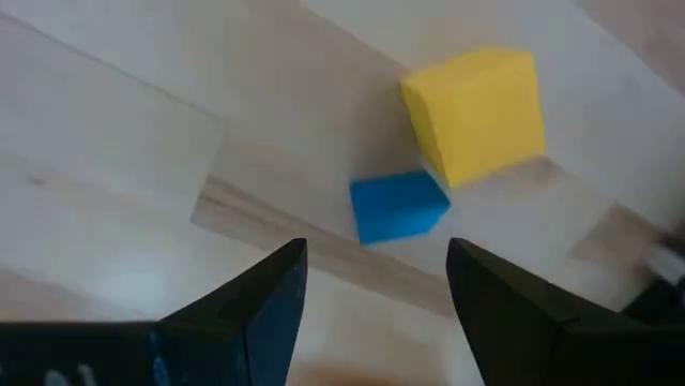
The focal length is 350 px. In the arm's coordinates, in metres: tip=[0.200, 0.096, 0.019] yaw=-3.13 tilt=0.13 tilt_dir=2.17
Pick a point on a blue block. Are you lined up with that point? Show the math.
Blue block: at (400, 203)
Where the gripper would land: (368, 220)
Offset right in the image ≈ 0.013 m
Offset up in the image ≈ 0.004 m
Image right, in the arm's axes = (cos(yaw), sin(yaw)) = (cos(-3.13), sin(-3.13)) = (-1.000, -0.012)
Image up, in the arm's axes = (-sin(yaw), cos(yaw)) = (0.012, -1.000)
Move = offset right * image right + offset up * image up = 0.013 * (-1.000, -0.012) + 0.004 * (0.012, -1.000) = (-0.013, -0.004) m
Goal = tip + move = (0.200, 0.096) + (-0.013, -0.004) = (0.187, 0.092) m
Length of the move = sqrt((-0.013)^2 + (-0.004)^2) = 0.014 m
Lined up (within 0.02 m)? 0.014 < 0.02, so yes
